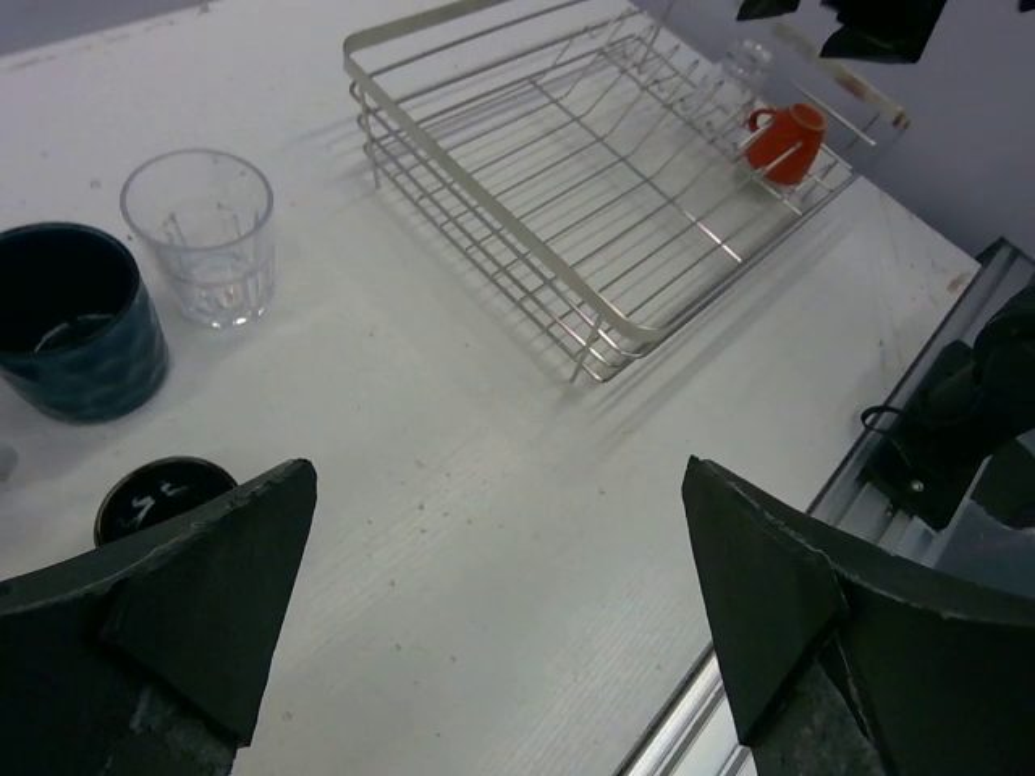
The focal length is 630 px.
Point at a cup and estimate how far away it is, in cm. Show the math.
Pixel: (788, 144)
Opposite edges: (780, 182), (788, 107)
Span in the image = √((788 − 780)² + (182 − 107)²) = 75 px
Actual span ≈ 6.7 cm
Distance = focal length × actual span / span in the image = 630 × 6.7 / 75 = 56.3 cm
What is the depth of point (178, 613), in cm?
9.1
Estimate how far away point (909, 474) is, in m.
0.493
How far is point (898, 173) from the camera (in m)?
0.712
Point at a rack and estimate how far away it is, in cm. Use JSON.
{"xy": [547, 130], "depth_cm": 60.8}
